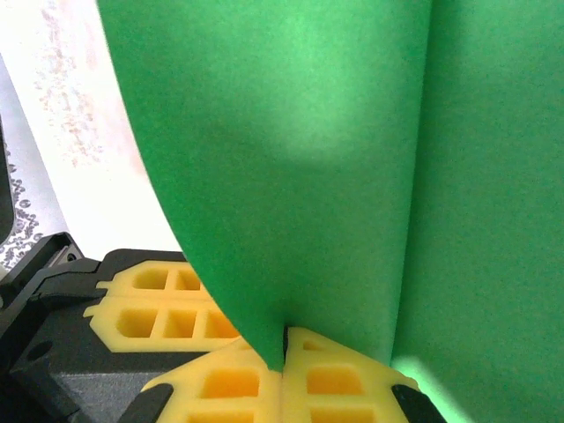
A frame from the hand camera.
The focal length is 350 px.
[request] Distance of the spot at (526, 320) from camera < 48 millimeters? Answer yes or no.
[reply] no
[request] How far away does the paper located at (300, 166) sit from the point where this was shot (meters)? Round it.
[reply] 0.07 meters
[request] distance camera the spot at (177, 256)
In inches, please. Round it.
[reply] 5 inches
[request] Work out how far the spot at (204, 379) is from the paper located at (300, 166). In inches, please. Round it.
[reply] 2 inches
